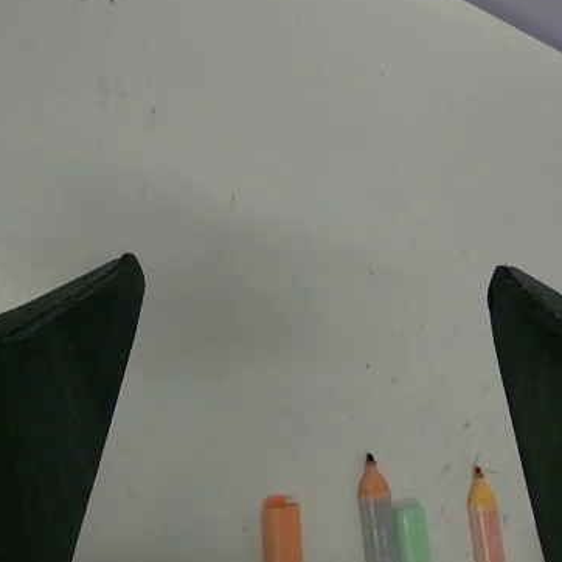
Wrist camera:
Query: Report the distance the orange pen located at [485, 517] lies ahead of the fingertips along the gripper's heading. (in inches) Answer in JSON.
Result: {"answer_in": 1.2}
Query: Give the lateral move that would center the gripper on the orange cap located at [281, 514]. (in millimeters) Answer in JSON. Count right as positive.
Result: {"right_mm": -31}
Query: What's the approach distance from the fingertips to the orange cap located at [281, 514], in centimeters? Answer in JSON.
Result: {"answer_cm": 1.1}
